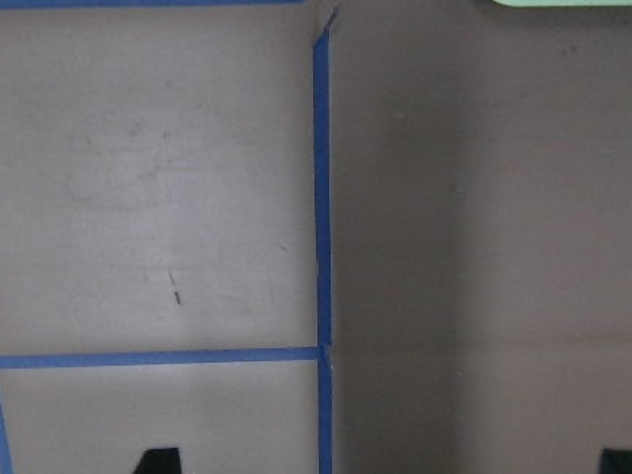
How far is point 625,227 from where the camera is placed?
0.47m

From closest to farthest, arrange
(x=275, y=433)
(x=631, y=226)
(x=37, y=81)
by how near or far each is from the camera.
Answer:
(x=37, y=81) < (x=631, y=226) < (x=275, y=433)

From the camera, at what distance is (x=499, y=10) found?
0.43 m

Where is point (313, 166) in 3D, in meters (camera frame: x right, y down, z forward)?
(-0.001, -0.047, 0.450)

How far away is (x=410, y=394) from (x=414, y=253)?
0.351 feet

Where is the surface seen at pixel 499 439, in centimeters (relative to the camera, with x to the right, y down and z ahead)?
(13.8, 15.2, 50.6)

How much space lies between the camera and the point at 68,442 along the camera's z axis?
0.50 m

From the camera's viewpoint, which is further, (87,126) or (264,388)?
(264,388)

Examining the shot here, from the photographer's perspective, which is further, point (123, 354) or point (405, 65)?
point (123, 354)

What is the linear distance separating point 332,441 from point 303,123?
23.5 centimetres

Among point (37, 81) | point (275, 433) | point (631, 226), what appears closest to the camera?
point (37, 81)

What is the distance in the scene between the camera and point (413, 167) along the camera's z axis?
45.2cm

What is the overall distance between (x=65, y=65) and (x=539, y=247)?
335 mm

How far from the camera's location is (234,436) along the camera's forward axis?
0.50m

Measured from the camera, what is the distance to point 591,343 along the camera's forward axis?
0.49 metres

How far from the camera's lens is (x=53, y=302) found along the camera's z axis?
1.540 ft

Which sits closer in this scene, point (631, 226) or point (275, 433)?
point (631, 226)

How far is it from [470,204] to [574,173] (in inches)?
2.82

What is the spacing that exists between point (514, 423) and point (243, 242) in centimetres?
24.2

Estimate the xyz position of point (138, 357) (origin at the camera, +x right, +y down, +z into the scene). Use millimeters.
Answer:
(-126, 86, 481)

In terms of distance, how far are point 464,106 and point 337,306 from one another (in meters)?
0.16

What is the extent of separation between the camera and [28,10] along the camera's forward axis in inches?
16.56

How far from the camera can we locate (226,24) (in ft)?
1.40
